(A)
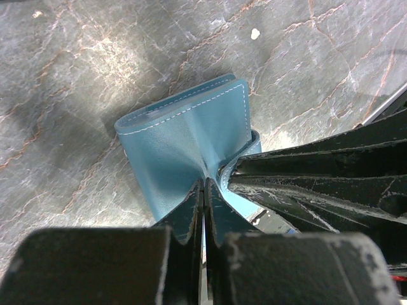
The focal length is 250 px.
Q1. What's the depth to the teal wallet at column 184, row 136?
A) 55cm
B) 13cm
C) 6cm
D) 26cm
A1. B

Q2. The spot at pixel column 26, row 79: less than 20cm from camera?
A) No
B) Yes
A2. B

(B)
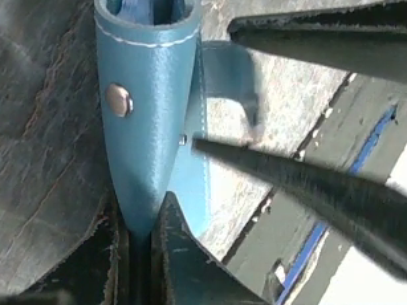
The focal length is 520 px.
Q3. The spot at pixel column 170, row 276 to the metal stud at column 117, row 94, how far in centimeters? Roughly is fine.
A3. 3cm

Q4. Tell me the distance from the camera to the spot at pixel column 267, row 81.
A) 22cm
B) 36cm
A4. A

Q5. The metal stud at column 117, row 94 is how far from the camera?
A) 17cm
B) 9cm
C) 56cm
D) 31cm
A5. B

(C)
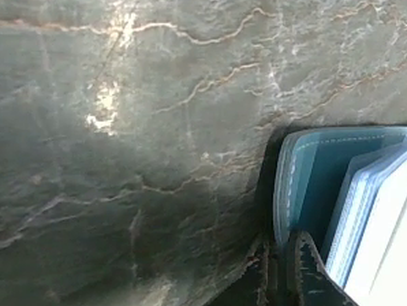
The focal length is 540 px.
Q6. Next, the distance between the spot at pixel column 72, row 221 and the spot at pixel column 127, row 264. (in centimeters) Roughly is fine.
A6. 2cm

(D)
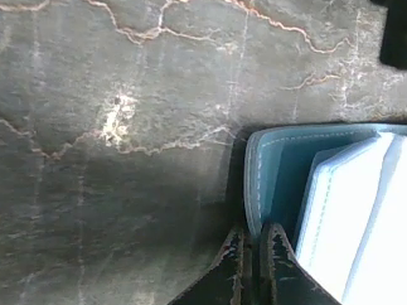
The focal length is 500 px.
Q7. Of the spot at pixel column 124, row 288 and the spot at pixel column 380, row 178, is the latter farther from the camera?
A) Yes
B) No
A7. A

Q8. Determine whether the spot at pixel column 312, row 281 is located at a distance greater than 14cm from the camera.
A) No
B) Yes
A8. A

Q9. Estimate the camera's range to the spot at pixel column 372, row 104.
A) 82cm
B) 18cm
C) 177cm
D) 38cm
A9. B

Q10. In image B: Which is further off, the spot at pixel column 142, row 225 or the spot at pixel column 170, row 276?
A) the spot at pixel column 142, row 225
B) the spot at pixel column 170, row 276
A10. A

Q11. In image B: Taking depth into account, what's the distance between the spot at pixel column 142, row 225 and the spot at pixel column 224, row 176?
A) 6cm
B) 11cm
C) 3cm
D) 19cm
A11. B

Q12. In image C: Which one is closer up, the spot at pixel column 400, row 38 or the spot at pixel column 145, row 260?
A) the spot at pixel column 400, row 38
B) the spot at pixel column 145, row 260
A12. B

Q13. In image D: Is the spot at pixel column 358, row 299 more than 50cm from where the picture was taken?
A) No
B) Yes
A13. A

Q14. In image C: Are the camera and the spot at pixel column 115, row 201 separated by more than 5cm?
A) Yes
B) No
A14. A

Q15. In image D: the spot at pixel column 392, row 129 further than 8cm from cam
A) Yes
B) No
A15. A

